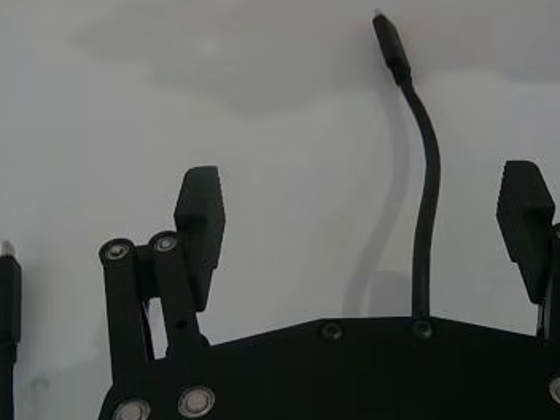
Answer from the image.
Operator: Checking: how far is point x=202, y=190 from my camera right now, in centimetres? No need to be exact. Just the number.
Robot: 16
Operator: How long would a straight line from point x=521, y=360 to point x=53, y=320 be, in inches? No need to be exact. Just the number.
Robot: 8
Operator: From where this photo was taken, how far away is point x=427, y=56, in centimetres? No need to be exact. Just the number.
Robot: 26
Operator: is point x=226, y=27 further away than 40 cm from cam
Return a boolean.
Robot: False
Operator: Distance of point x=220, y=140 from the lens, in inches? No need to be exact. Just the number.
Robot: 11
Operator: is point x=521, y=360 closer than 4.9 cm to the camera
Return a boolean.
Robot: False
